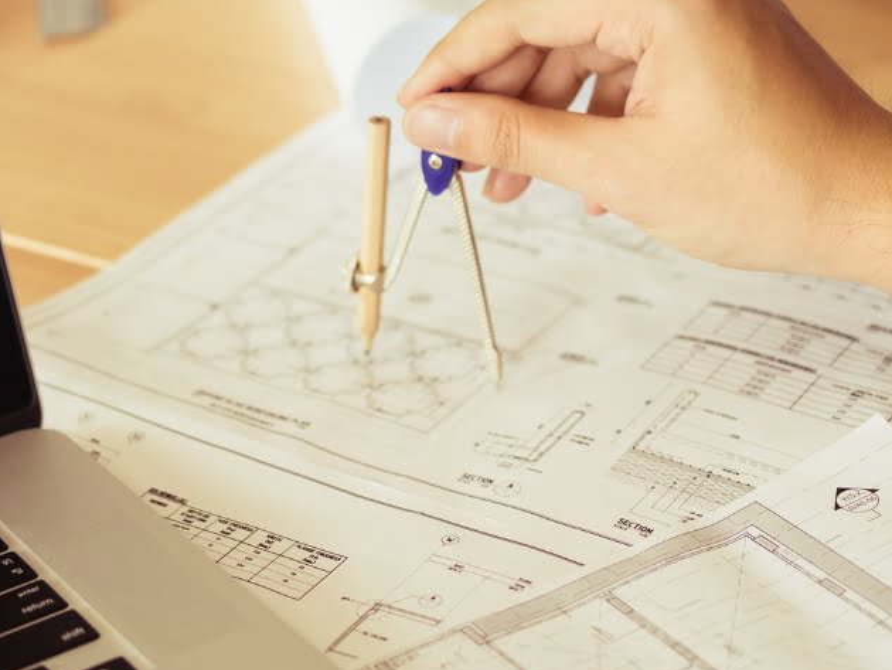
The length of the pencil located at (373,228) is about 8.2 centimetres.
The real-world width of the pencil located at (373,228) is close to 0.8 centimetres.
Seen from the camera, the pencil located at (373,228) lies at a depth of 89.8 centimetres.
